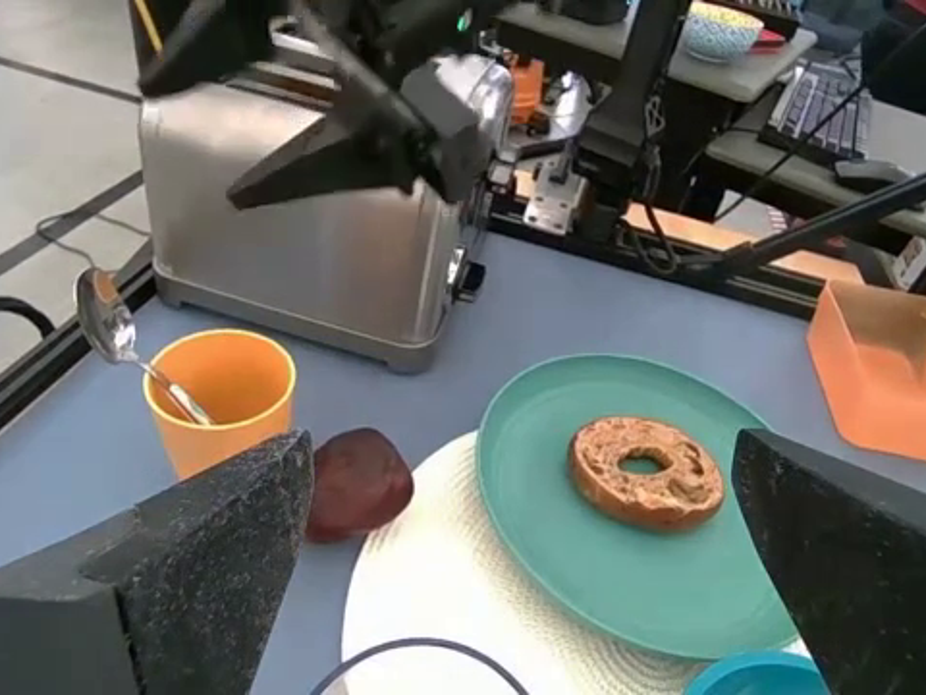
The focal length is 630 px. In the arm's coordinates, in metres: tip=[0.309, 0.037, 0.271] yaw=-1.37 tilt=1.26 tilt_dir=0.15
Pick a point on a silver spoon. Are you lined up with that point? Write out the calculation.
Silver spoon: at (126, 348)
Where the gripper would land if lowered straight down: below the picture
Gap right in the picture ≈ -0.175 m
Gap up in the picture ≈ 0.186 m
Picture right, in the arm's axes = (cos(yaw), sin(yaw)) = (cos(-1.37), sin(-1.37)) = (0.199, -0.980)
Picture up, in the arm's axes = (-sin(yaw), cos(yaw)) = (0.980, 0.199)
Move = gap right · picture right + gap up · picture up = -0.175 · (0.199, -0.980) + 0.186 · (0.980, 0.199) = (0.147, 0.209) m
Goal = tip + move = (0.309, 0.037) + (0.147, 0.209) = (0.456, 0.246) m
Length of the move = √(0.147² + 0.209²) = 0.256 m
Lined up (within 0.02 m)? 0.256 ≥ 0.02, so no
